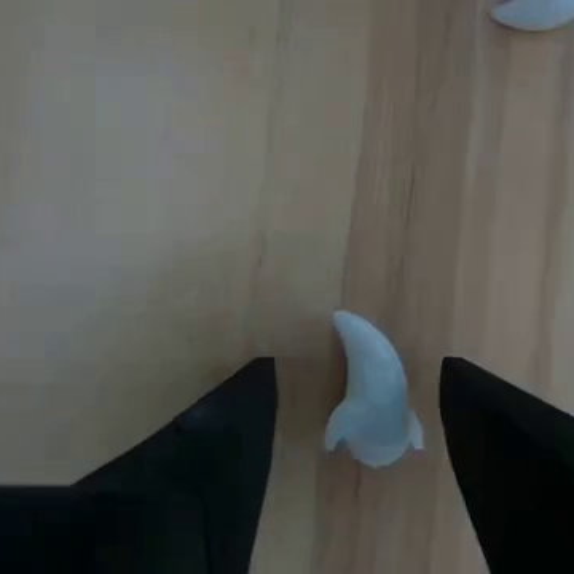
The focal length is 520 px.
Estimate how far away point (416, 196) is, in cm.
10.9
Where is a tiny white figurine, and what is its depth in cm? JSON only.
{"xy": [372, 423], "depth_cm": 10.3}
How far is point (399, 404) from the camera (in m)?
0.10
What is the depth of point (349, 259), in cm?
10.6
